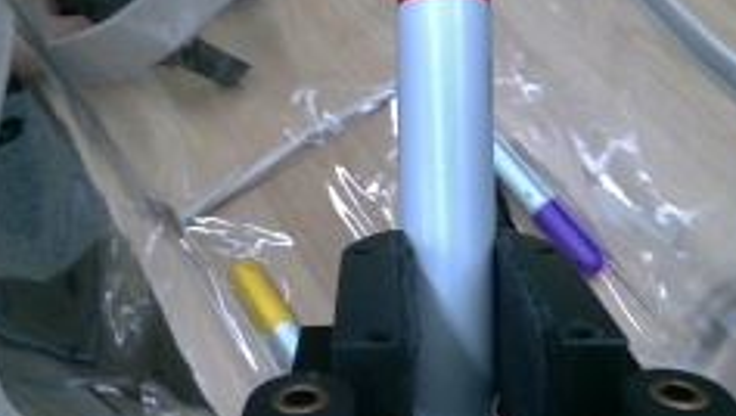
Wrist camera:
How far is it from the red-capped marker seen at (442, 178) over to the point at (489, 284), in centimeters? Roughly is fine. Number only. 2
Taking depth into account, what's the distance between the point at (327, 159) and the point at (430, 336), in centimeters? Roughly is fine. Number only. 32
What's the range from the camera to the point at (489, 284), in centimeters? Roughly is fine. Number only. 11
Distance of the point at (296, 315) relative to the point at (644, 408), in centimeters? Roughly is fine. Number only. 31
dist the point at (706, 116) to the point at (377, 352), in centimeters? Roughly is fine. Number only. 40
